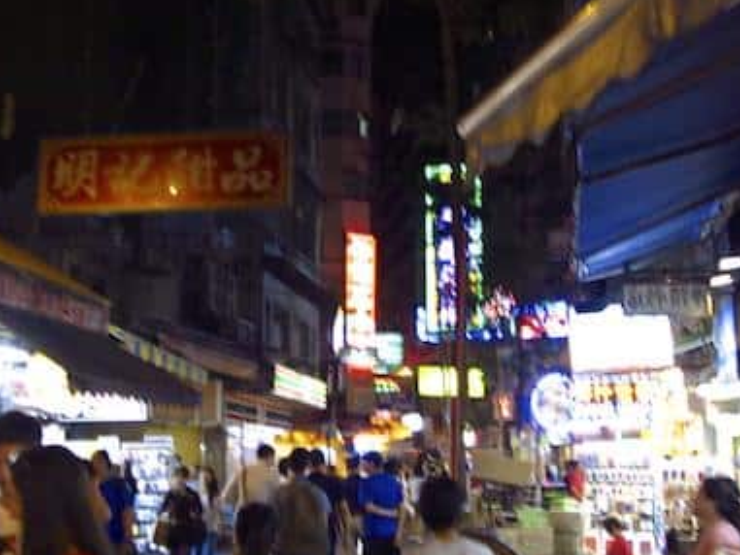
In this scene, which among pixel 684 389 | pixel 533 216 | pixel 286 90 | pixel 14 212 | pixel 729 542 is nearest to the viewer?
pixel 729 542

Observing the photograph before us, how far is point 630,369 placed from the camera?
65.8 feet

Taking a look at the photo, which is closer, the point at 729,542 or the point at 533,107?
the point at 533,107

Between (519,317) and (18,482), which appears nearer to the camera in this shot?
(18,482)

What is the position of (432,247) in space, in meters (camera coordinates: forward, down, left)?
(45.45, -1.12, -2.33)

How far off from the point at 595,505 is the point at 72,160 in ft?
42.4

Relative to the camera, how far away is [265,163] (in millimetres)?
12863

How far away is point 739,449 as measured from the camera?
19807 mm

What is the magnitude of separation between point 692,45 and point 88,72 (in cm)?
1525

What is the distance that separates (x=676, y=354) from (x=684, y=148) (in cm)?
1382

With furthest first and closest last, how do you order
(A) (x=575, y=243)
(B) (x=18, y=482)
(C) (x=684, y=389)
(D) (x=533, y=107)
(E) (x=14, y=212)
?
(C) (x=684, y=389) → (E) (x=14, y=212) → (A) (x=575, y=243) → (D) (x=533, y=107) → (B) (x=18, y=482)

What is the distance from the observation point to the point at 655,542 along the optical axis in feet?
70.6

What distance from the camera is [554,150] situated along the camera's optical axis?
20.1 m

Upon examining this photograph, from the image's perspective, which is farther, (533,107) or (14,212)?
(14,212)

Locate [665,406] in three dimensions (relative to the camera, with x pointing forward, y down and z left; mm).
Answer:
(22212, 2373, -5409)

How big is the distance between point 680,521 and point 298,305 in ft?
70.9

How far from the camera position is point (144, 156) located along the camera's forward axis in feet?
43.3

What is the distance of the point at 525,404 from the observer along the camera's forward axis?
27.5 meters

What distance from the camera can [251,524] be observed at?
15.7 feet

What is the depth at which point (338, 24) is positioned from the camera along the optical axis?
159 feet

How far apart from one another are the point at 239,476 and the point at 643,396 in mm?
10042

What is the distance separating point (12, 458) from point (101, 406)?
1741 cm

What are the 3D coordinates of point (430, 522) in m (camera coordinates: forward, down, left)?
(5.40, 1.11, -0.27)
